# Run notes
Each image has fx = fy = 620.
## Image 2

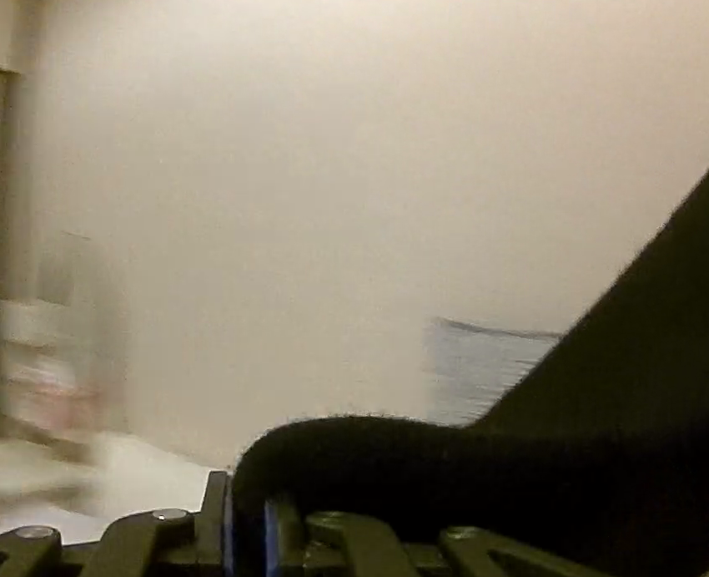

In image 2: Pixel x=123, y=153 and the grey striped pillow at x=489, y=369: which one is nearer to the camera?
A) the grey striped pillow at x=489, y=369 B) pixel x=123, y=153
A) the grey striped pillow at x=489, y=369

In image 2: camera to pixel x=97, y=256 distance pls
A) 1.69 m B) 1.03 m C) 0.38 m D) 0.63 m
A) 1.69 m

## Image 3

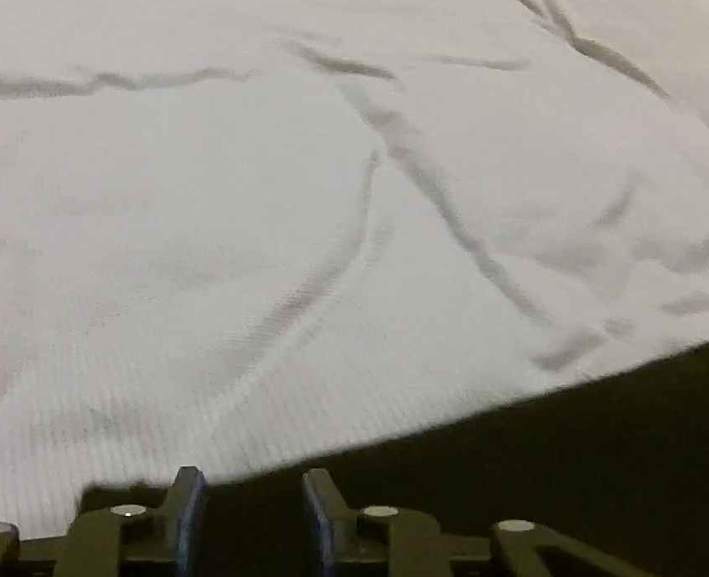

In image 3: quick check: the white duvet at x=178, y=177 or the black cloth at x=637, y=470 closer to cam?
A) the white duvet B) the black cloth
B) the black cloth

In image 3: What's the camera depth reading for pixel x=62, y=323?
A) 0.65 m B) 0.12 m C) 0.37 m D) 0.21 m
D) 0.21 m

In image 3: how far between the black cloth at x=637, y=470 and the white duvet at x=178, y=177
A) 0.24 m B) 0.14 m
A) 0.24 m

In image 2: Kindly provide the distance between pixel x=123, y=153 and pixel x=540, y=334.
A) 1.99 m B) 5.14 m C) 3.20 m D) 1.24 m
D) 1.24 m

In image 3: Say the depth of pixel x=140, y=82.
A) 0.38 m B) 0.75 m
A) 0.38 m

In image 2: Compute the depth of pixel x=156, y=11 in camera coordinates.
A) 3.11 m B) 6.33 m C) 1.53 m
C) 1.53 m

